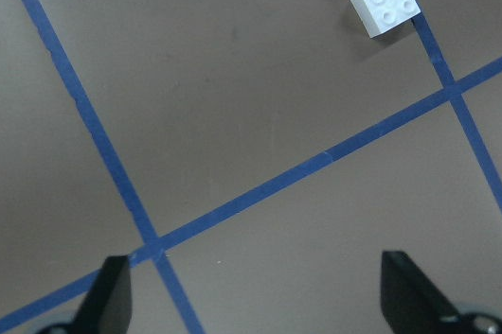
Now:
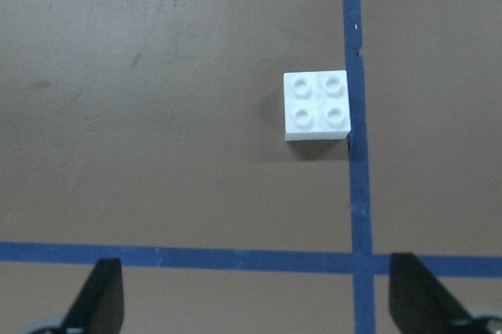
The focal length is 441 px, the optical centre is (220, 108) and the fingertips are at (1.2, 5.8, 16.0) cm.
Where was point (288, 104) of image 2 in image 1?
[374, 13]
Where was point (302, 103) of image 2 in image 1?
[383, 7]
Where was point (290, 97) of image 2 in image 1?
[373, 8]
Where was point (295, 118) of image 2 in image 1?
[383, 20]
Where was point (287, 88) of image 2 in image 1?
[368, 2]
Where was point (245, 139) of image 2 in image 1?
[343, 50]
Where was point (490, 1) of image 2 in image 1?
out of view
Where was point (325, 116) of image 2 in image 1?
[402, 9]
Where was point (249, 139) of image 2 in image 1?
[346, 49]
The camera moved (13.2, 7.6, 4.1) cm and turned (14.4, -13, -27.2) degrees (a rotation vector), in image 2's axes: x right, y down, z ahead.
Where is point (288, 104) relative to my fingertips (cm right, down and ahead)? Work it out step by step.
Same point in image 1: (374, 13)
Lens distortion: small
Corrected for the turn = (374, 13) rotated by (-14.4, 13, 27.2) degrees = (498, 233)
Shift in x = 498 - 288 = 210 px
Pixels from centre = 498 - 220 = 278 px
Depth = (focal length · move right - pixels from centre · move ahead) / shift = (441 · 13.2 - 278 · 4.1) / 210 = (5821.2 - 1139.8) / 210 = 4681.4 / 210 = 22.3 cm
Right of the camera = (x - centre x) · depth / focal length = (288 - 220) · 22.3 / 441 = 3.4 cm
Down from the camera = (y - centre y) · depth / focal length = (104 - 108) · 22.3 / 441 = -0.2 cm
Offset = (right, down, depth) - fingertips = (3.4, -0.2, 22.3) - (1.2, 5.8, 16.0) = (2.2, -6.0, 6.3) cm
Would closing now pinch that exact spot? no
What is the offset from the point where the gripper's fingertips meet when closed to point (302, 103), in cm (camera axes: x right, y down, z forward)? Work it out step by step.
Same point in image 1: (383, 7)
Lens distortion: small
Corrected for the turn = (383, 7) rotated by (-14.4, 13, 27.2) degrees = (511, 232)
Shift in x = 511 - 302 = 209 px
Pixels from centre = 511 - 220 = 291 px
Depth = (focal length · move right - pixels from centre · move ahead) / shift = (441 · 13.2 - 291 · 4.1) / 209 = (5821.2 - 1193.1) / 209 = 4628.1 / 209 = 22.1 cm
Right of the camera = (x - centre x) · depth / focal length = (302 - 220) · 22.1 / 441 = 4.1 cm
Down from the camera = (y - centre y) · depth / focal length = (103 - 108) · 22.1 / 441 = -0.3 cm
Offset = (right, down, depth) - fingertips = (4.1, -0.3, 22.1) - (1.2, 5.8, 16.0) = (2.9, -6.1, 6.1) cm
Would closing now pinch that exact spot? no
